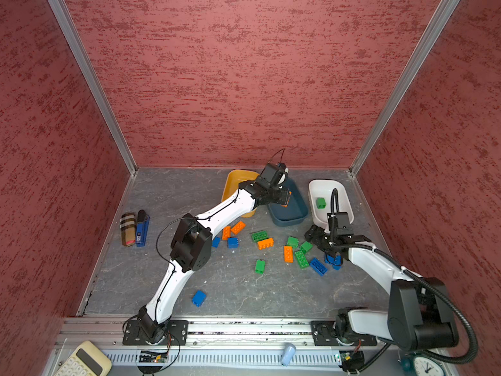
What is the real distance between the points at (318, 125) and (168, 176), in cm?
77.8
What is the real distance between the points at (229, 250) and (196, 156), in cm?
53.8
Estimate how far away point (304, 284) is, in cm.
86.3
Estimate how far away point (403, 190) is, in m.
0.928
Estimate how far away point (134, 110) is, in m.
1.015
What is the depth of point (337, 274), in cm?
89.0
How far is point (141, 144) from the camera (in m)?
1.160
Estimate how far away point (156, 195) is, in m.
1.119
